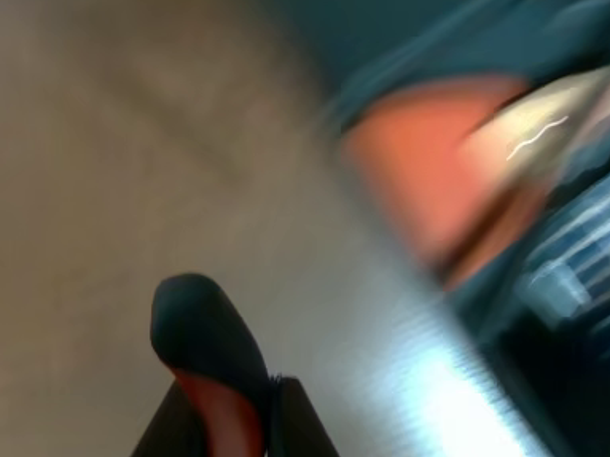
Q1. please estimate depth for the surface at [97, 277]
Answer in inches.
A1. ~11.6 in

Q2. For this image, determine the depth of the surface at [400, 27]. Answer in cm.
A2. ~27.4 cm

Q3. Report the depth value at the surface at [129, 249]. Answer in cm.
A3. ~29.2 cm

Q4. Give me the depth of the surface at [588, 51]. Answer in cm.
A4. ~27.3 cm

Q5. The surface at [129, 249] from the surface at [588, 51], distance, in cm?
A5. ~26.3 cm

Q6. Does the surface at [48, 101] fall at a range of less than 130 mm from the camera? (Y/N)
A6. N

